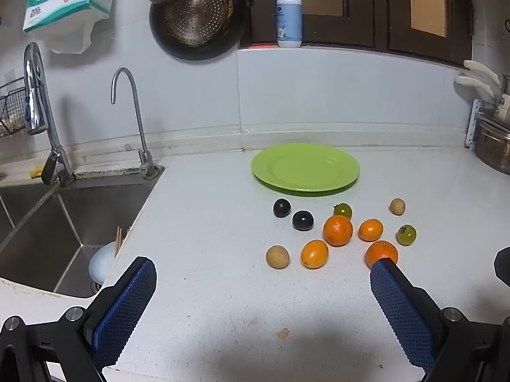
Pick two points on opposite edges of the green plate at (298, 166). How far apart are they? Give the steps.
Physical size ≈ 21.6 cm
Opposite edges: (251, 167), (359, 167)
Size in pixels = 359 - 251 = 108 px
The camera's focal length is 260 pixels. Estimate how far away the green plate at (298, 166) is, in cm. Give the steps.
Distance from the camera = focal length * physical size / size in pixels = 260 * 21.6 / 108 = 52.0 cm
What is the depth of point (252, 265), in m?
0.312
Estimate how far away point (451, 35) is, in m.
0.555
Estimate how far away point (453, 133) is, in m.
0.636
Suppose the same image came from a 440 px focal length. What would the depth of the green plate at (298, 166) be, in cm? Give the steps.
Distance from the camera = focal length * physical size / size in pixels = 440 * 21.6 / 108 = 88.0 cm
